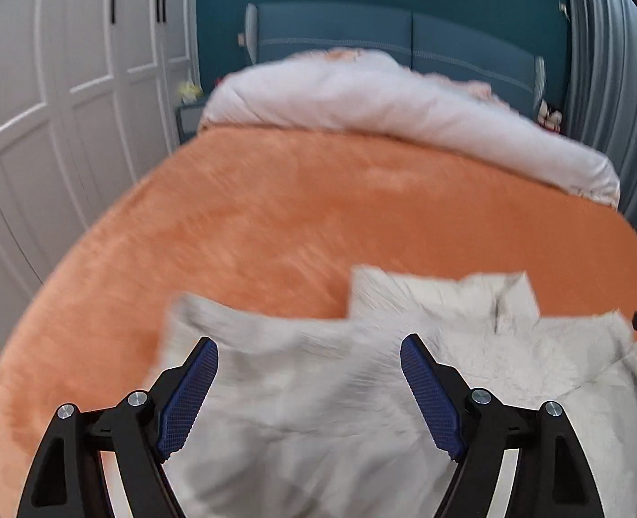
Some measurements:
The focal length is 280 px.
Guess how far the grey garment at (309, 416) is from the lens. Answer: Approximately 20.3 centimetres.
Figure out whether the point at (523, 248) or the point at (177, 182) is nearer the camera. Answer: It looks like the point at (523, 248) is nearer.
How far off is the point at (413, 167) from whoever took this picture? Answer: It's about 63.5 centimetres away.
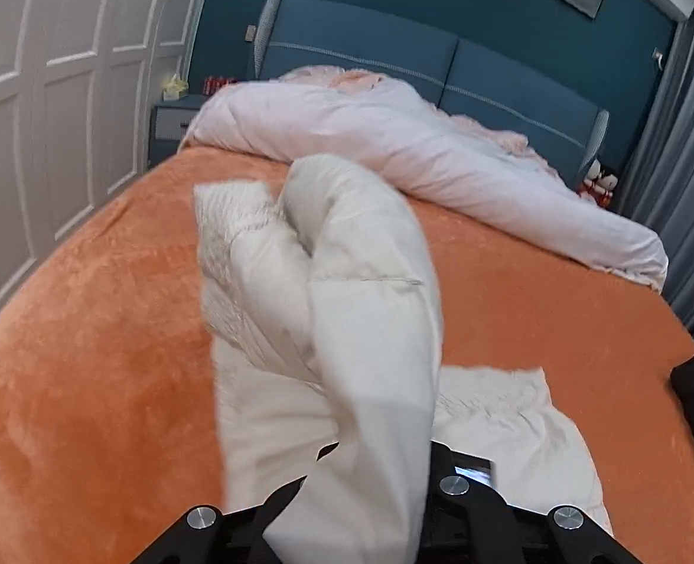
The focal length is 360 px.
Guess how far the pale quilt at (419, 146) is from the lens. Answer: Approximately 93.3 centimetres.
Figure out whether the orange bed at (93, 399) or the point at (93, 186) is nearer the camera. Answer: It looks like the orange bed at (93, 399) is nearer.
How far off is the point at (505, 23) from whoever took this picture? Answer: It's about 145.6 centimetres away.
